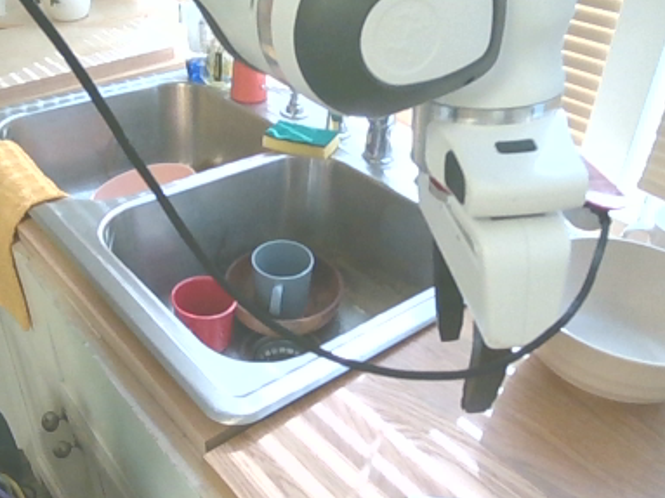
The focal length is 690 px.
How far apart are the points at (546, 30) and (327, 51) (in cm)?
12.7
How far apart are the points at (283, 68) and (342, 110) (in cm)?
3.9
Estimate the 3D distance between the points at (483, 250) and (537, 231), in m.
0.029
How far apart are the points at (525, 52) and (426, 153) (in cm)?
7.7
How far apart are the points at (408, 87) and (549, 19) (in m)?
0.094
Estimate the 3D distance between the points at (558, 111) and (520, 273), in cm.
9.8
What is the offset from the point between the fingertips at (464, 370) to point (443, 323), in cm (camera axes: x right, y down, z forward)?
-0.9, -3.4, 2.6
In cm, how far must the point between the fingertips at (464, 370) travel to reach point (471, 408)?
4.8
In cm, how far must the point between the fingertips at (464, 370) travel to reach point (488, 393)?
5.4
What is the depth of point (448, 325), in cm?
54.7
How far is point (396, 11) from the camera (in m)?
0.305
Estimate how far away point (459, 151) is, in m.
0.372
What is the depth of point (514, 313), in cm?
37.3
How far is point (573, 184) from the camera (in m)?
0.350
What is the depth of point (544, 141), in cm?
36.9
